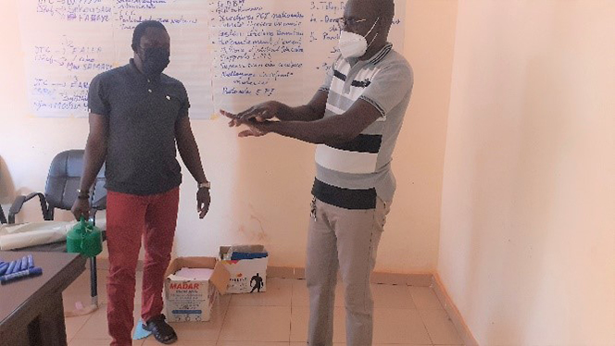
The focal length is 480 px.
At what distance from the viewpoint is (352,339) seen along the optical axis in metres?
1.83

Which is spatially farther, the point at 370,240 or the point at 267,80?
the point at 267,80

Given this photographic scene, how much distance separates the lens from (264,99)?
110 inches

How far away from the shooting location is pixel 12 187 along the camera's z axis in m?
3.00

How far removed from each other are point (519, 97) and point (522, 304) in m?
0.76

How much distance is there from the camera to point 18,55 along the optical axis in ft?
9.16

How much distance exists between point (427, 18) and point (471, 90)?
56 cm

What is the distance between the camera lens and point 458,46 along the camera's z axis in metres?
2.59

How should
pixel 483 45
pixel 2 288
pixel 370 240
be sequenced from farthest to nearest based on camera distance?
pixel 483 45
pixel 370 240
pixel 2 288

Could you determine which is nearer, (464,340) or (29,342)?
(29,342)

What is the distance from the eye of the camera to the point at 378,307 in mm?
2715

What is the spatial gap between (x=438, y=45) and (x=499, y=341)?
1.57 m

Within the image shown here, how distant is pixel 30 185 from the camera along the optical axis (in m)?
3.00

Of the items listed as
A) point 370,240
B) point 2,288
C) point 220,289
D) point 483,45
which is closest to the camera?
point 2,288

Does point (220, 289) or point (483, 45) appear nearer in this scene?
point (483, 45)

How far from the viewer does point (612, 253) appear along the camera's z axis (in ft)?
4.10

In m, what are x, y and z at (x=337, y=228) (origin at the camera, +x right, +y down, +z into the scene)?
(0.11, 0.20, 1.75)

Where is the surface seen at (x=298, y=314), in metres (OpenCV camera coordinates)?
(-0.05, 0.77, 2.63)

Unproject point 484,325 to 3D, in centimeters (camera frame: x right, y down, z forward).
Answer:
(78, 67, 214)

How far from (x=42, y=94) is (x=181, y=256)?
126cm

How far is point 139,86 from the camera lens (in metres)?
2.00

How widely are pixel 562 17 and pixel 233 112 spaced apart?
5.96 feet

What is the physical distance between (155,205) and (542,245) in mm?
1561
